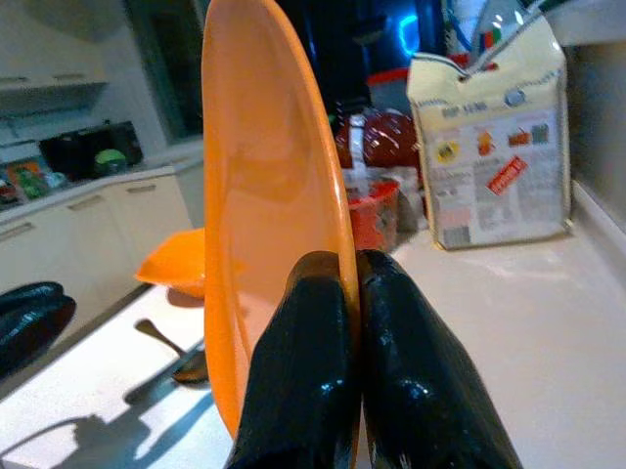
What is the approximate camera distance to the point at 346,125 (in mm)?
577

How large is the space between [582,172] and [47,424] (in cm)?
58.6

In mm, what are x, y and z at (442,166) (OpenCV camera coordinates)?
(143, -71, 439)

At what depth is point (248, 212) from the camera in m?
0.21

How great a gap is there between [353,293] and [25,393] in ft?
1.54

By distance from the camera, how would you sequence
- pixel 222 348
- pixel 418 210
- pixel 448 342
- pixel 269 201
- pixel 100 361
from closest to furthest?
pixel 448 342, pixel 269 201, pixel 222 348, pixel 100 361, pixel 418 210

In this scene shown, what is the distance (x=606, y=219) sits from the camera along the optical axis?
38.0cm

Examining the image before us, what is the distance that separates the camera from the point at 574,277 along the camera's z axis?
1.183 feet

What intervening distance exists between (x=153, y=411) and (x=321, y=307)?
1.076 ft

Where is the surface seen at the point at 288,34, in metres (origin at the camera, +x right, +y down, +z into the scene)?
(-0.006, -0.050, 0.100)

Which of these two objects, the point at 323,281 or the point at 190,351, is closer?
the point at 323,281

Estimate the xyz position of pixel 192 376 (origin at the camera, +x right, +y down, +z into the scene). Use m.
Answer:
(-0.108, 0.130, 0.354)

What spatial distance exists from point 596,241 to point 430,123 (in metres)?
0.20

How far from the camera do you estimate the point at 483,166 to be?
423mm

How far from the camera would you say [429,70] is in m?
0.45

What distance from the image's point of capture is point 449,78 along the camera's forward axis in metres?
0.45

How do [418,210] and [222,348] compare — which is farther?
[418,210]

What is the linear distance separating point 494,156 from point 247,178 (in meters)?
0.32

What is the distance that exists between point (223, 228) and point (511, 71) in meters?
0.35

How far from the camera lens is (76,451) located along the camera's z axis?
0.31 metres

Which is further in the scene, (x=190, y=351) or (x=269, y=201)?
(x=190, y=351)

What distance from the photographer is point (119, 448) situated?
11.77 inches

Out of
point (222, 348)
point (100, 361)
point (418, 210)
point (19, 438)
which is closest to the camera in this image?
point (222, 348)
